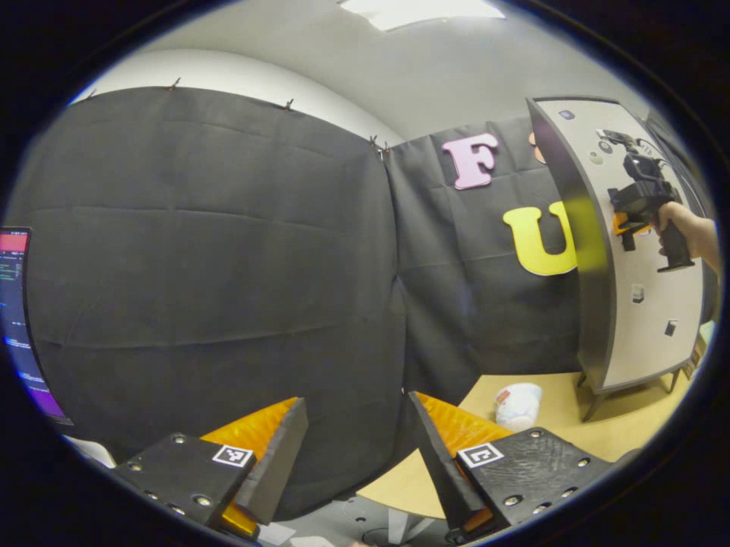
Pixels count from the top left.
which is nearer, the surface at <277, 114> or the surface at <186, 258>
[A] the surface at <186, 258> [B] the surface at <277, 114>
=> A
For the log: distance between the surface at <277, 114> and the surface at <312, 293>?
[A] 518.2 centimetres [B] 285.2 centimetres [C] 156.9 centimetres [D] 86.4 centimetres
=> D
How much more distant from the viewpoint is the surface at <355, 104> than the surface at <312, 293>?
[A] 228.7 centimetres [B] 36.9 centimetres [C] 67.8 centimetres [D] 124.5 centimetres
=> D
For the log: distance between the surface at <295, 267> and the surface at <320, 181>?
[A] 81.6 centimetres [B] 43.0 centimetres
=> B
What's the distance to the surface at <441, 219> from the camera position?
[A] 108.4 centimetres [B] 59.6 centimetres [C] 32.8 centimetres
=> A
